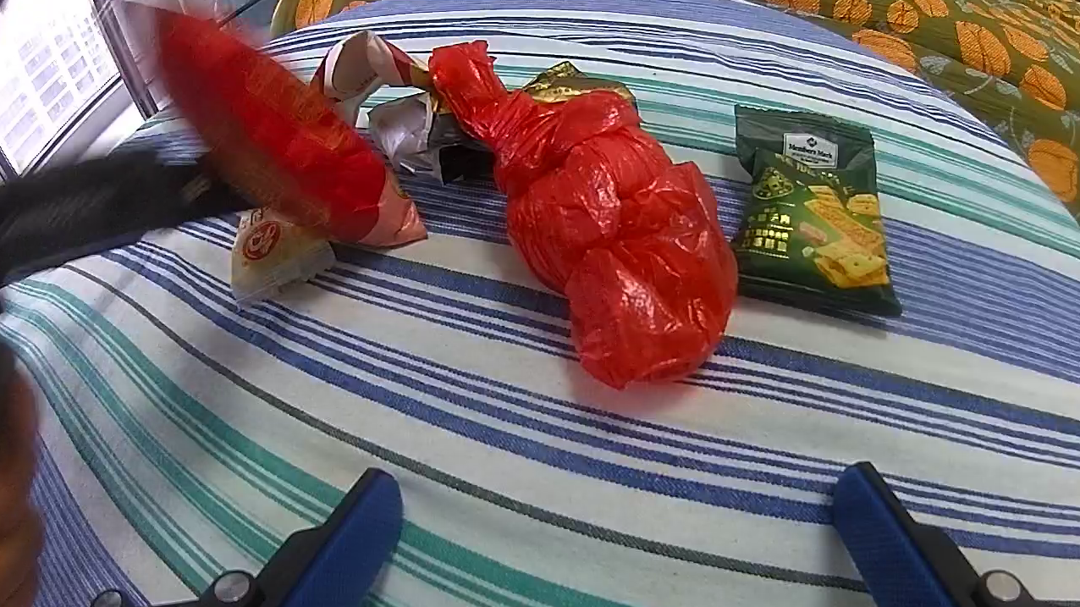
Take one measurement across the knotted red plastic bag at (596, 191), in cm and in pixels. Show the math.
Physical size ≈ 4.5 cm
Opposite edges: (510, 242), (665, 151)
Size in pixels = √((665 - 510)² + (242 - 151)²) = 180 px
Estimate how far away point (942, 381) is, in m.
0.124
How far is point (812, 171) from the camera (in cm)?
15.5
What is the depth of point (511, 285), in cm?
14.6
